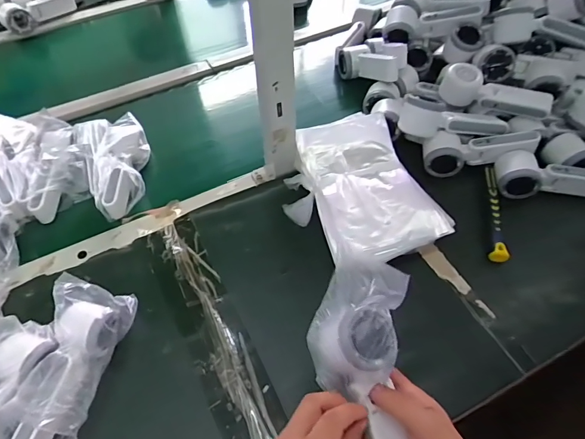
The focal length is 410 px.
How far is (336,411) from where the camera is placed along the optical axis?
0.339 meters

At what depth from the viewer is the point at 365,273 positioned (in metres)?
0.434

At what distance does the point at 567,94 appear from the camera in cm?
65.0

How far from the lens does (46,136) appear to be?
2.166ft

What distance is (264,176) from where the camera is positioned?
0.668 metres

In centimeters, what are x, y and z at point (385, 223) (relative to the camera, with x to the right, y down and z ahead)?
(12.0, 0.6, 53.4)

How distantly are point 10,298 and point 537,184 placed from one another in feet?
2.487

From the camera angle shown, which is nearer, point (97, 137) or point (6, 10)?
point (97, 137)

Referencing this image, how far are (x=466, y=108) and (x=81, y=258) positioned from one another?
0.655 meters

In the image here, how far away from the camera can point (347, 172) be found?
0.592 m

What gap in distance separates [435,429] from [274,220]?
0.343 m

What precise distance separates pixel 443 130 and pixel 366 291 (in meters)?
0.339

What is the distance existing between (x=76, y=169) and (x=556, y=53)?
2.718 feet

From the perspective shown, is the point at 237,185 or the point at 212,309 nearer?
the point at 212,309

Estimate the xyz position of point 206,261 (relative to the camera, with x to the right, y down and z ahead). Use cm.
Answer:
(-12.2, 5.9, 57.8)

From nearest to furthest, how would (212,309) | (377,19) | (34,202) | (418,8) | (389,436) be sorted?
(389,436) → (212,309) → (34,202) → (418,8) → (377,19)

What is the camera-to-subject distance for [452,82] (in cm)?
65.8

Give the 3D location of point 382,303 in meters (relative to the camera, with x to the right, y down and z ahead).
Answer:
(0.088, 0.082, 0.404)

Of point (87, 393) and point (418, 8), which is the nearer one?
point (87, 393)

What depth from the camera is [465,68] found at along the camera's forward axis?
657mm

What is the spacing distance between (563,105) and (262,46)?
49.7 centimetres

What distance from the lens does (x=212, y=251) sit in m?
0.592

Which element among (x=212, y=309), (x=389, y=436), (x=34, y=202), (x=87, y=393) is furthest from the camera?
(x=34, y=202)
